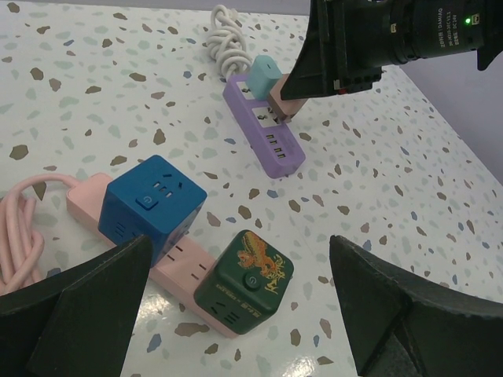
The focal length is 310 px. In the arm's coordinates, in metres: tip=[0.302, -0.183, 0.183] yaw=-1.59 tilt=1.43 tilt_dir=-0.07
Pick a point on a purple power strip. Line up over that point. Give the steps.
Purple power strip: at (277, 148)
Going straight down, the gripper lands at: (187, 309)
Offset right in the image ≈ 0.088 m
Offset up in the image ≈ 0.202 m
Image right, in the arm's axes = (cos(yaw), sin(yaw)) = (cos(-1.59), sin(-1.59)) = (-0.019, -1.000)
Image up, in the arm's axes = (-sin(yaw), cos(yaw)) = (1.000, -0.019)
Move = offset right × image right + offset up × image up = 0.088 × (-0.019, -1.000) + 0.202 × (1.000, -0.019) = (0.200, -0.092) m
New position = tip + move = (0.302, -0.183) + (0.200, -0.092) = (0.502, -0.275) m
Length of the move = √(0.200² + (-0.092)²) = 0.220 m
Lined up already (within 0.02 m)? 0.220 ≥ 0.02, so no
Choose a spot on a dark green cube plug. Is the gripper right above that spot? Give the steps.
Dark green cube plug: at (244, 290)
Going straight down, the gripper lands at: (187, 309)
Offset right in the image ≈ 0.029 m
Offset up in the image ≈ 0.002 m
Image right, in the arm's axes = (cos(yaw), sin(yaw)) = (cos(-1.59), sin(-1.59)) = (-0.019, -1.000)
Image up, in the arm's axes = (-sin(yaw), cos(yaw)) = (1.000, -0.019)
Move = offset right × image right + offset up × image up = 0.029 × (-0.019, -1.000) + 0.002 × (1.000, -0.019) = (0.001, -0.029) m
New position = tip + move = (0.302, -0.183) + (0.001, -0.029) = (0.303, -0.212) m
Length of the move = √(0.001² + (-0.029)²) = 0.029 m
Lined up (within 0.02 m)? 0.029 ≥ 0.02, so no
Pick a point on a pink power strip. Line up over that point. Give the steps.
Pink power strip: at (181, 271)
Going straight down, the gripper lands at: (187, 309)
Offset right in the image ≈ -0.012 m
Offset up in the image ≈ 0.029 m
Image right, in the arm's axes = (cos(yaw), sin(yaw)) = (cos(-1.59), sin(-1.59)) = (-0.019, -1.000)
Image up, in the arm's axes = (-sin(yaw), cos(yaw)) = (1.000, -0.019)
Move = offset right × image right + offset up × image up = -0.012 × (-0.019, -1.000) + 0.029 × (1.000, -0.019) = (0.029, 0.011) m
New position = tip + move = (0.302, -0.183) + (0.029, 0.011) = (0.331, -0.172) m
Length of the move = √(0.029² + 0.011²) = 0.031 m
Lined up already (within 0.02 m)? 0.031 ≥ 0.02, so no
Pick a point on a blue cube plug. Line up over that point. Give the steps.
Blue cube plug: at (264, 75)
Going straight down, the gripper lands at: (187, 309)
Offset right in the image ≈ 0.056 m
Offset up in the image ≈ 0.283 m
Image right, in the arm's axes = (cos(yaw), sin(yaw)) = (cos(-1.59), sin(-1.59)) = (-0.019, -1.000)
Image up, in the arm's axes = (-sin(yaw), cos(yaw)) = (1.000, -0.019)
Move = offset right × image right + offset up × image up = 0.056 × (-0.019, -1.000) + 0.283 × (1.000, -0.019) = (0.282, -0.061) m
New position = tip + move = (0.302, -0.183) + (0.282, -0.061) = (0.584, -0.244) m
Length of the move = √(0.282² + (-0.061)²) = 0.289 m
Lined up already (within 0.02 m)? 0.289 ≥ 0.02, so no
